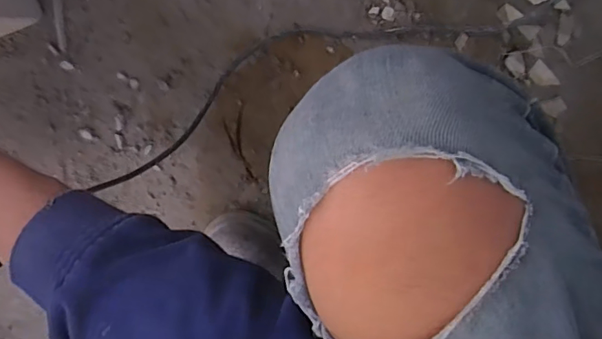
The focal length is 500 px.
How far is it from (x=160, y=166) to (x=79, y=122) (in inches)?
4.54

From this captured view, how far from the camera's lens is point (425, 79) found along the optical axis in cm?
20.0

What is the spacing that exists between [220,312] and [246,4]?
0.420 m

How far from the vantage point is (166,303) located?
281mm

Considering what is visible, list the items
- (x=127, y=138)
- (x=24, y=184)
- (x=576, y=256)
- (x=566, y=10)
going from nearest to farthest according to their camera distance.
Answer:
(x=576, y=256) < (x=24, y=184) < (x=566, y=10) < (x=127, y=138)

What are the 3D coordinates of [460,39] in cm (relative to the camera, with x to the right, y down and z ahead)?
(18.7, -15.2, 57.0)

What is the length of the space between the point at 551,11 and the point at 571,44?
0.155 ft

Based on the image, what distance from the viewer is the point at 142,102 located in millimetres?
639

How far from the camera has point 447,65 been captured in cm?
21.0

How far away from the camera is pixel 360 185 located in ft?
0.609

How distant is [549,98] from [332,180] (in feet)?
1.637

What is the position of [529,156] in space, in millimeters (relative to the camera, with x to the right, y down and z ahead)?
(98, -6, 210)

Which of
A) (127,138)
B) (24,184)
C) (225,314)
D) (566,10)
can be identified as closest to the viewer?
(225,314)

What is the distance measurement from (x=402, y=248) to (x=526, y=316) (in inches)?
2.32

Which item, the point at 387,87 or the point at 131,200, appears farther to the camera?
the point at 131,200

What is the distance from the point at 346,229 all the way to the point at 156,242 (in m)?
0.147

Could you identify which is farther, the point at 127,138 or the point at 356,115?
the point at 127,138

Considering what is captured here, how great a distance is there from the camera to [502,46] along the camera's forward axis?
580 mm

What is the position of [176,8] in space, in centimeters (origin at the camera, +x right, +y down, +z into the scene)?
(-15.2, -19.7, 60.9)

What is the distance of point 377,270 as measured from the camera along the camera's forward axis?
19.4 cm

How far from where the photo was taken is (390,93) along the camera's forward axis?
19.8 cm

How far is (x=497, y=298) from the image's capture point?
0.192m

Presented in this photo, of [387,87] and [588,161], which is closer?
[387,87]
